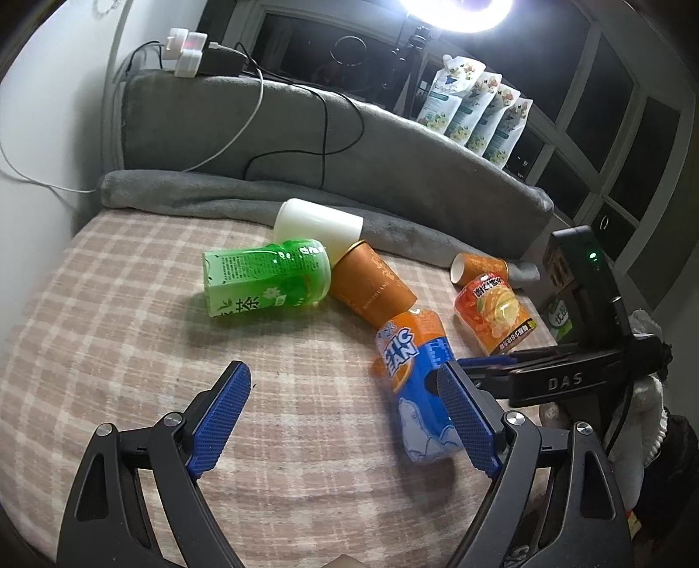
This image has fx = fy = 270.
[INFO] viewer distance to pixel (517, 373) (inches): 4.3
[INFO] Euclidean distance pixel (210, 438) to pixel (252, 158) (inches): 14.3
[INFO] pixel (252, 158) z-depth (inches): 13.1
[INFO] distance camera to pixel (336, 422) (inches): 7.7
[INFO] pixel (562, 320) distance from lens (inches): 23.6
[INFO] nearer the camera, pixel (535, 262) or pixel (210, 438): pixel (210, 438)
[INFO] pixel (190, 91) distance from viewpoint (inches): 9.5
[INFO] spatial distance pixel (517, 373) to pixel (535, 262) (inches): 22.9
